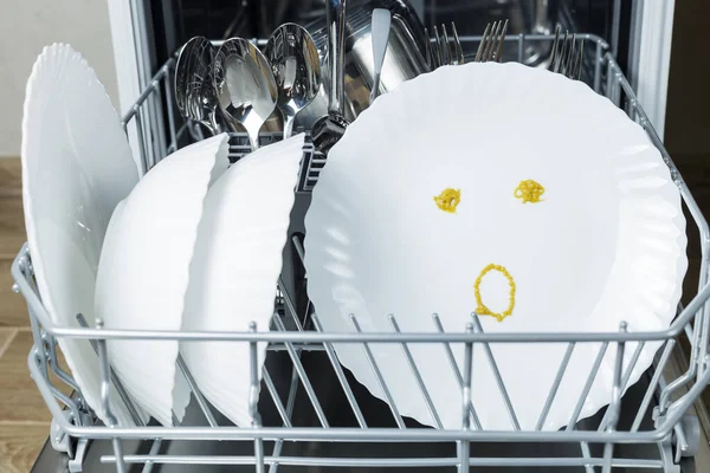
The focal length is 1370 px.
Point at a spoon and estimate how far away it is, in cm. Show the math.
Position in the image: (294, 70)
Edge pixels: (290, 135), (291, 23)
Apparent span = sqrt((291 - 290)**2 + (135 - 23)**2) = 112 px
True span ~ 9.0 cm
Depth = focal length * true span / apparent span = 1370 * 9.0 / 112 = 110.1 cm
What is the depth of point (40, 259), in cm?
82.1
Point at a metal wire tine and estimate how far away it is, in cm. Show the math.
Position in the image: (496, 374)
Edge pixels: (473, 312), (518, 429)
Apparent span = sqrt((518 - 473)**2 + (429 - 312)**2) = 125 px
True span ~ 7.7 cm
Depth = focal length * true span / apparent span = 1370 * 7.7 / 125 = 84.4 cm
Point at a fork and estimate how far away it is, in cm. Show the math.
Position in the image: (567, 56)
Edge pixels: (557, 25), (570, 78)
Apparent span = sqrt((570 - 557)**2 + (78 - 25)**2) = 55 px
True span ~ 4.5 cm
Depth = focal length * true span / apparent span = 1370 * 4.5 / 55 = 112.1 cm
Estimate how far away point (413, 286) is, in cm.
97.2
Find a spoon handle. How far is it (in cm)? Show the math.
Position in the image: (379, 45)
Edge pixels: (370, 103), (382, 8)
Apparent span = sqrt((382 - 370)**2 + (103 - 8)**2) = 96 px
True span ~ 7.7 cm
Depth = focal length * true span / apparent span = 1370 * 7.7 / 96 = 109.9 cm
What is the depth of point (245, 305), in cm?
83.7
